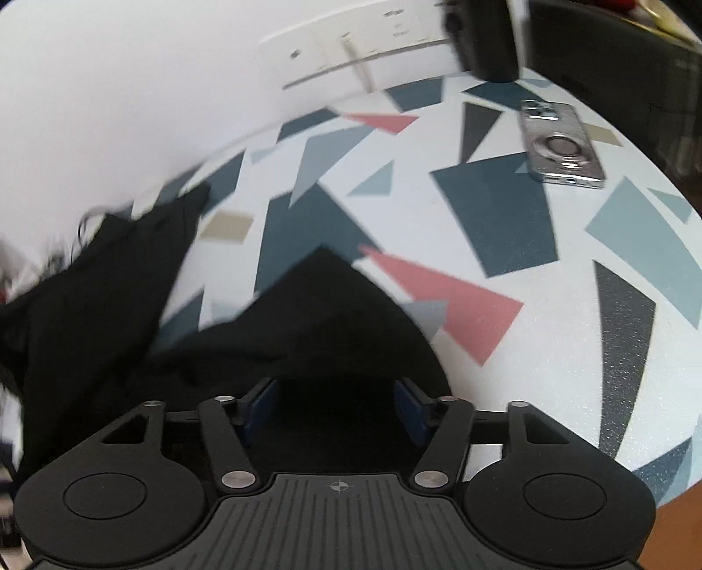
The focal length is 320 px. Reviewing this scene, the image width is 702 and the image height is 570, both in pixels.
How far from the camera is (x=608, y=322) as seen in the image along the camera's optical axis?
14.4cm

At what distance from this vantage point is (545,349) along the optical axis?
0.155 m

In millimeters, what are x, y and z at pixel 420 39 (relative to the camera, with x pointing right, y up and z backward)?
(119, 378, -340)

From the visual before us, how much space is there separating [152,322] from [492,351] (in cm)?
29.4

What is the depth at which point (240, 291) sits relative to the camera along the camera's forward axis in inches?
10.42

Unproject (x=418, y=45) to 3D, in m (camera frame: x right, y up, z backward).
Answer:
(0.117, 0.371, -0.348)

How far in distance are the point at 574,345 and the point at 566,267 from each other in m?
0.055

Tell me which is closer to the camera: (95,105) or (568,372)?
(568,372)

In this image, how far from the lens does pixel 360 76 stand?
391mm

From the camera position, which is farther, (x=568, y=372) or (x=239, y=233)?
(x=239, y=233)

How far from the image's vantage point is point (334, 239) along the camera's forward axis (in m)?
0.257

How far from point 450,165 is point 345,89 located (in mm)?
258

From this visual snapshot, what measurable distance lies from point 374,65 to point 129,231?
1.420ft

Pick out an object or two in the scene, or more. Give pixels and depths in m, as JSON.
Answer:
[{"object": "silver phone", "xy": [562, 145], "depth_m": 0.216}]

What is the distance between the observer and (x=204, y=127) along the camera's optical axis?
0.433 metres

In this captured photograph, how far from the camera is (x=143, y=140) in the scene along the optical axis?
42.9 centimetres

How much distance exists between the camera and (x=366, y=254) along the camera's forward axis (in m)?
0.238
